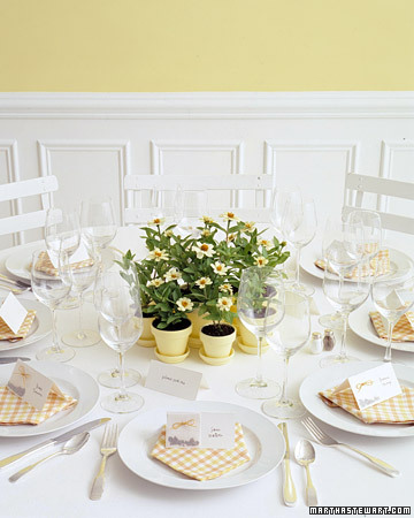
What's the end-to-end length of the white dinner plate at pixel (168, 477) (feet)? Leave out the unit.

0.9

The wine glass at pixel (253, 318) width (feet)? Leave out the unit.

0.2

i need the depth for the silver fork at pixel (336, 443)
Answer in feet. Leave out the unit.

5.7

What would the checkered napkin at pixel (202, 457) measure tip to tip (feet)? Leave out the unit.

0.5

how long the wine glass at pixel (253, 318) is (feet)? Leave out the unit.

0.7

